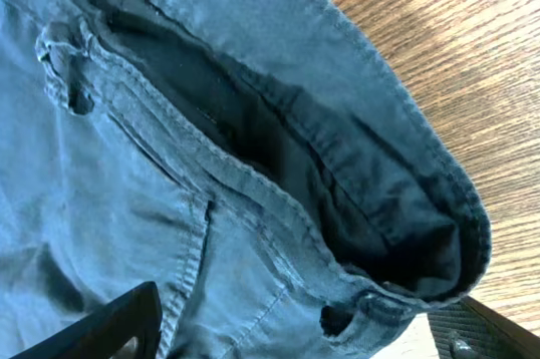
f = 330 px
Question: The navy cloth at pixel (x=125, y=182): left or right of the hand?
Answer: Left

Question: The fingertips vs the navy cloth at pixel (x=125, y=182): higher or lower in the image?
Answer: Lower

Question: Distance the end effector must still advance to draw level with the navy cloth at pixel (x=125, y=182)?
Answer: 0.04 m

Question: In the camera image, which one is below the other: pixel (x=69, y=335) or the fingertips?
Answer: Pixel (x=69, y=335)

